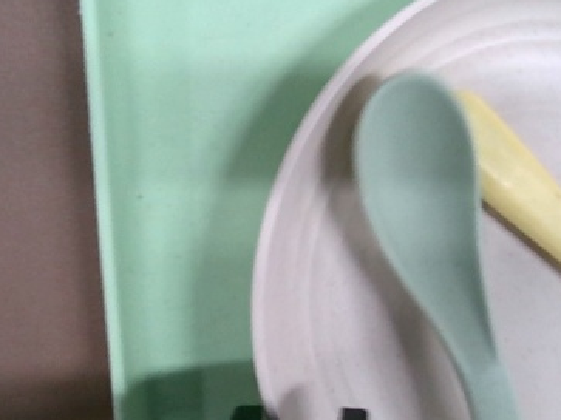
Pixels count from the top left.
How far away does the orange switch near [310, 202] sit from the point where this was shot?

I can't tell, because I don't see any orange switch.

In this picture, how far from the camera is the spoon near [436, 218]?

15.3 cm

